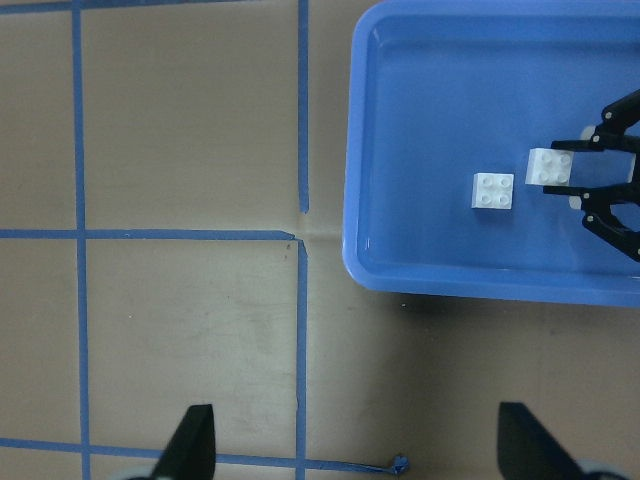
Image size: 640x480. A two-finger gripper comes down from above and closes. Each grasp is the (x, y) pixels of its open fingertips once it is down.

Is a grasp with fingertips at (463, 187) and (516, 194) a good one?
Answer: Yes

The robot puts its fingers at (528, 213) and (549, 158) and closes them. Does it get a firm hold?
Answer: No

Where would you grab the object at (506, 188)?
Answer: [[460, 189], [518, 193]]

